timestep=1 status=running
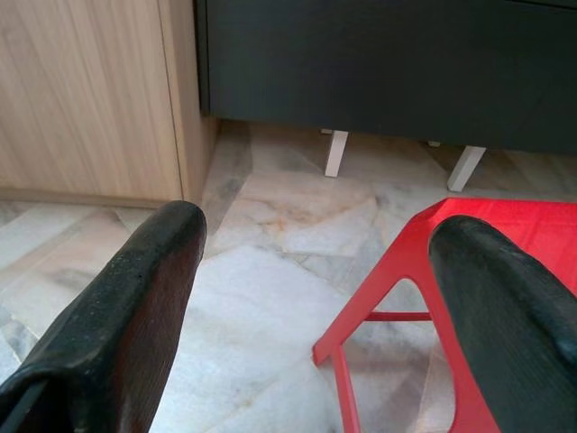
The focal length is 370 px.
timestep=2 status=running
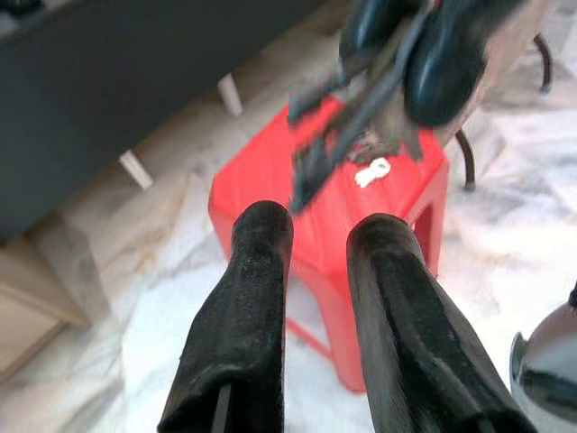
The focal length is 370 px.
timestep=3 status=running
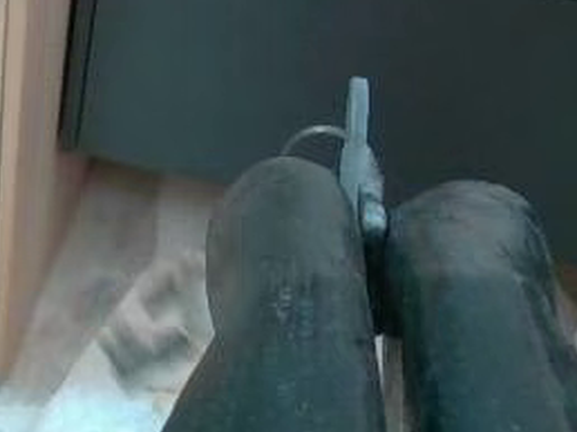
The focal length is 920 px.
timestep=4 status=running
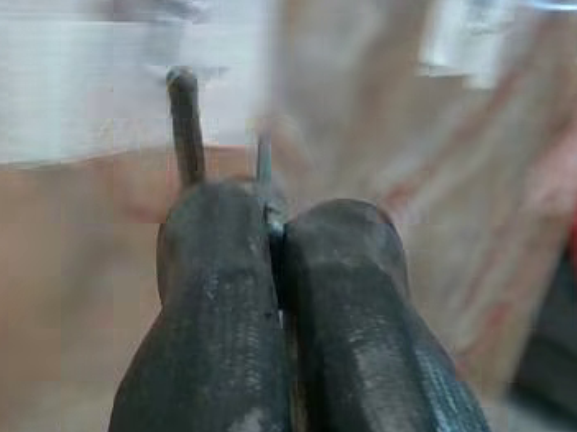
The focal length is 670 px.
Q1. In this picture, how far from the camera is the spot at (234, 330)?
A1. ~6.3 centimeters

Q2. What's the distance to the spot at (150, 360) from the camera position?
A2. ~6.4 centimeters

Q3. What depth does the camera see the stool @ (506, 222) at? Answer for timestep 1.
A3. ~39.3 centimeters

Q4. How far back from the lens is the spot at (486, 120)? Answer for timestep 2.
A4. ~108.2 centimeters

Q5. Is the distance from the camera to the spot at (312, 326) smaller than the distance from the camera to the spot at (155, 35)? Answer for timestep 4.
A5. yep

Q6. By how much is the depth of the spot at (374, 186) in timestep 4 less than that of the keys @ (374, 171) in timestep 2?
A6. 18.2 centimeters

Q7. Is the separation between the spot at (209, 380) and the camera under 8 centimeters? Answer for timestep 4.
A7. yep

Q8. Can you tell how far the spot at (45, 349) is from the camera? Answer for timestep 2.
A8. ~90.6 centimeters

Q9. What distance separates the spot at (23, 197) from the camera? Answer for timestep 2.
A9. ~83.1 centimeters

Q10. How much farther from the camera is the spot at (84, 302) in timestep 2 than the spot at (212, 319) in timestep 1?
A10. 22.2 centimeters

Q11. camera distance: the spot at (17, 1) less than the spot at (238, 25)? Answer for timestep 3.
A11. yep

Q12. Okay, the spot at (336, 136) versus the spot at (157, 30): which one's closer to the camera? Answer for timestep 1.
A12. the spot at (157, 30)

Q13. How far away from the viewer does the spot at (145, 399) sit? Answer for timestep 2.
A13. ~80.3 centimeters

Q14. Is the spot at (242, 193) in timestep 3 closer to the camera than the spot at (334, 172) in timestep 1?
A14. yep

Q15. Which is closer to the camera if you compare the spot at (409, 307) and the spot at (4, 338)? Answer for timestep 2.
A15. the spot at (409, 307)

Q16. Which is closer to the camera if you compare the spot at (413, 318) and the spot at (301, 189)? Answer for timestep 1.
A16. the spot at (413, 318)

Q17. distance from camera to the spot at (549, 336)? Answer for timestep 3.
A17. ~6.9 centimeters

